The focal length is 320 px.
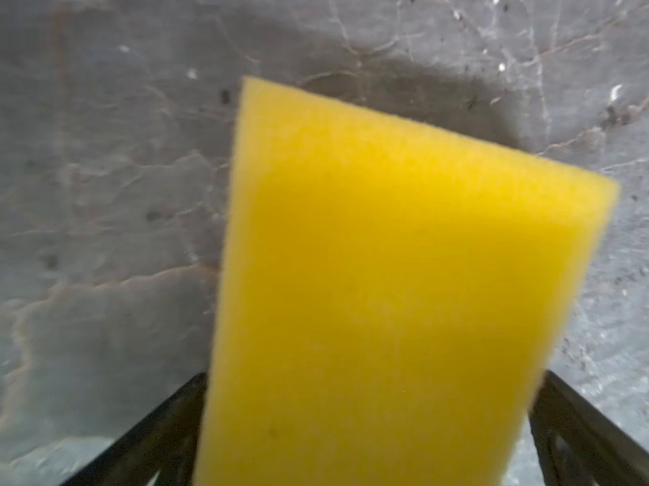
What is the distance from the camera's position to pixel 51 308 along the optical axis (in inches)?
3.93

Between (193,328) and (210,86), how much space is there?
0.062 m

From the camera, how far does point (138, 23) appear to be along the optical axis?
0.246 feet

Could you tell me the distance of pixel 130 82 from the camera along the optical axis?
0.259ft

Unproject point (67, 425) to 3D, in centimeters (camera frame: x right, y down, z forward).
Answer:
(-7.4, 5.0, 11.3)

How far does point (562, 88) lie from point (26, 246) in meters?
0.144

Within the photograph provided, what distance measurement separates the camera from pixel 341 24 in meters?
0.072

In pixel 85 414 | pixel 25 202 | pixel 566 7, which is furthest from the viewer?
pixel 85 414

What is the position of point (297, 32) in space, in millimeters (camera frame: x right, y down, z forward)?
(-6, -46, 73)

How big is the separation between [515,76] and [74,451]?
6.43 inches

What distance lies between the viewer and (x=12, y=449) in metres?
0.116

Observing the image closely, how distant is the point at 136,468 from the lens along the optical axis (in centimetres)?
7.6

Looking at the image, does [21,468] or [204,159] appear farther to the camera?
[21,468]

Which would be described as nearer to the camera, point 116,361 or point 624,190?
point 624,190

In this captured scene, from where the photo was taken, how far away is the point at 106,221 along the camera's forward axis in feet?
0.298

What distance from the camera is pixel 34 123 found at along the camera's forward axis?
8.4 cm

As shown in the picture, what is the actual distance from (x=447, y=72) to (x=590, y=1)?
40 mm
